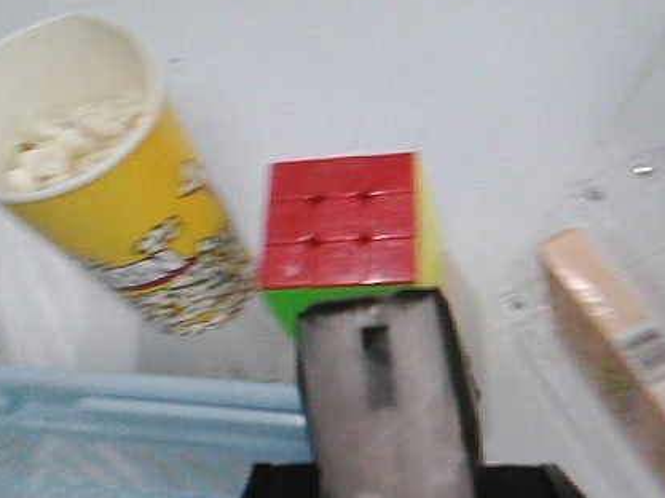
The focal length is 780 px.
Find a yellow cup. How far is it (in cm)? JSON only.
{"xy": [139, 219], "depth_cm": 39.6}
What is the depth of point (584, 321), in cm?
39.4
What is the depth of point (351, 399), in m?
0.10
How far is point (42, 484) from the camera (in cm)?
37.7
